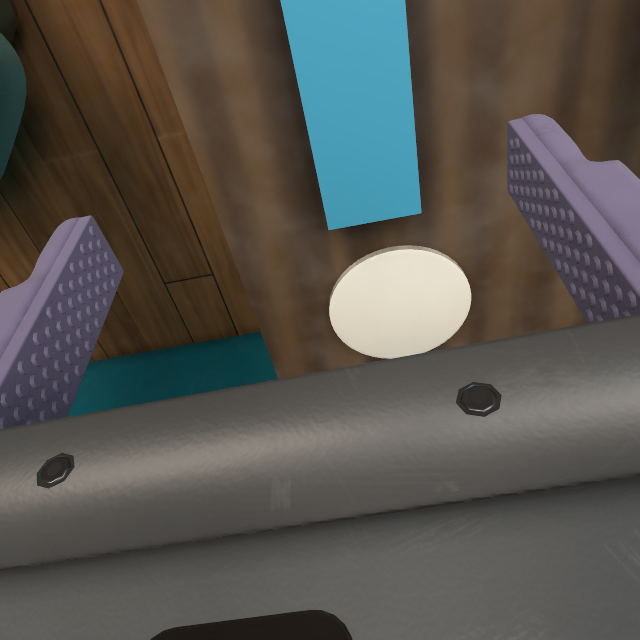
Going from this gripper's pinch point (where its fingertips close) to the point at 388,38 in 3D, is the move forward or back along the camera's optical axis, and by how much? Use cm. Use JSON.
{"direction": "forward", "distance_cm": 13.2}

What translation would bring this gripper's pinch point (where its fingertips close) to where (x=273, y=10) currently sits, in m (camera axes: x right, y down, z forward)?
(-0.019, -0.133, 0.144)

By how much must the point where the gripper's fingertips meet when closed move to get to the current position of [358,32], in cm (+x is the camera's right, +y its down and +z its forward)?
(2.5, -11.4, 12.9)

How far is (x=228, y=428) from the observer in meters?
0.065

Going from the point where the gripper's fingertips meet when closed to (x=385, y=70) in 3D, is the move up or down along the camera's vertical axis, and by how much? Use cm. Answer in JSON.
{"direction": "up", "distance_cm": 10.0}

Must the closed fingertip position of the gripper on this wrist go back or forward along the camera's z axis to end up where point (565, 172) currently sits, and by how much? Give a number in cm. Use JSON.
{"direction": "back", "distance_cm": 3.6}

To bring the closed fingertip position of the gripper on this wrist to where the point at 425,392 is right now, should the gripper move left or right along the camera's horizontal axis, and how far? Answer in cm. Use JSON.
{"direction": "right", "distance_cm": 1.8}

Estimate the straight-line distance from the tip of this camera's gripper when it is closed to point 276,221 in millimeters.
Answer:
233

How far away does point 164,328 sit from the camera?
1.528m

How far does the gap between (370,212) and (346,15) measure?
113 mm

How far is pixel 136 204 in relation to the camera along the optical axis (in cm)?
127.3

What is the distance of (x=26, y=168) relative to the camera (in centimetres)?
120.6

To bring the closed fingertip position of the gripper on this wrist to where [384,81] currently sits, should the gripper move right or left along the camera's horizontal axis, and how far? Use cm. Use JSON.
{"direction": "right", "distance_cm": 4.0}

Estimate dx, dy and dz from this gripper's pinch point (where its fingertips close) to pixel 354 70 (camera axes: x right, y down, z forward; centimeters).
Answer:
(2.4, -10.0, 14.2)

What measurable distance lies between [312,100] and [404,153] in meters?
0.062

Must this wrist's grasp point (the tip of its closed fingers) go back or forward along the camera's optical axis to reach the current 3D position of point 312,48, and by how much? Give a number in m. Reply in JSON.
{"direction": "forward", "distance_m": 0.134}

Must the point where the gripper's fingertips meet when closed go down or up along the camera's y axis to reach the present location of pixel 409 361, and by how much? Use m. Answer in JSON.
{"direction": "down", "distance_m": 0.037}

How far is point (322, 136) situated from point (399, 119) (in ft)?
0.145

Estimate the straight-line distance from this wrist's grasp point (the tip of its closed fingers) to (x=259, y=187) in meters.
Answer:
0.221

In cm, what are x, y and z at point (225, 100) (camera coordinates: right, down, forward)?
(-5.6, -12.9, 32.3)
